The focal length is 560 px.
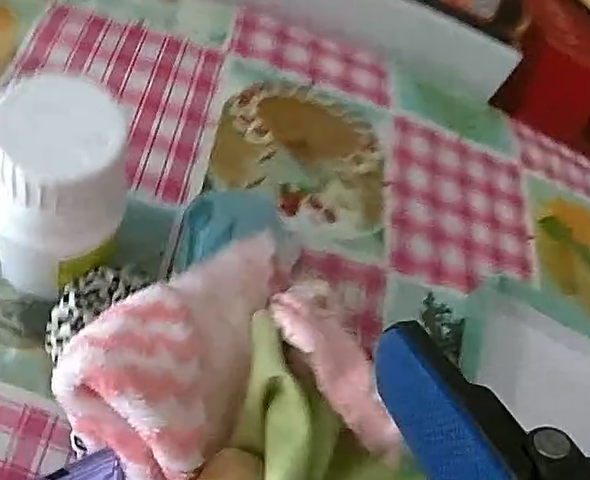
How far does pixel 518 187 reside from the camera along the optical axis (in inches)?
15.92

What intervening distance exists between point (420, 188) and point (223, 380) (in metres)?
0.215

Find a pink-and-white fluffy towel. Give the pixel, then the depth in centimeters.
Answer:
(169, 387), 16.9 centimeters

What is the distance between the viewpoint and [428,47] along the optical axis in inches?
17.47

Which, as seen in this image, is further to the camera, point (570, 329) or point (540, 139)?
point (540, 139)

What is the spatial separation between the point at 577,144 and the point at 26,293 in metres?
0.550

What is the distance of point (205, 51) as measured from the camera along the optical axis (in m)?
0.344

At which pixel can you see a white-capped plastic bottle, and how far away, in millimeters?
(53, 170), 161 millimeters

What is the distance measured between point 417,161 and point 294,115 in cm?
9.2

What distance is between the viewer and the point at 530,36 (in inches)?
19.93

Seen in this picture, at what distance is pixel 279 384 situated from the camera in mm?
192

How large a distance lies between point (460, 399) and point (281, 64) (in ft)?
1.027

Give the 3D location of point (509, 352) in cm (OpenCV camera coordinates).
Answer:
(13.6, 7.1, 32.5)

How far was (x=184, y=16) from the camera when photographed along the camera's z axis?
1.159 ft

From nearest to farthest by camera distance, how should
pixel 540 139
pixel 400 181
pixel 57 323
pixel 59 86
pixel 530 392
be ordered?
pixel 59 86
pixel 57 323
pixel 530 392
pixel 400 181
pixel 540 139

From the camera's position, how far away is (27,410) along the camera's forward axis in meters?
0.211

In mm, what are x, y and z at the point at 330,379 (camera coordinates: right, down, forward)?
(14, 50, 196)

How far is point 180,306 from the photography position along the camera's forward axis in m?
0.198
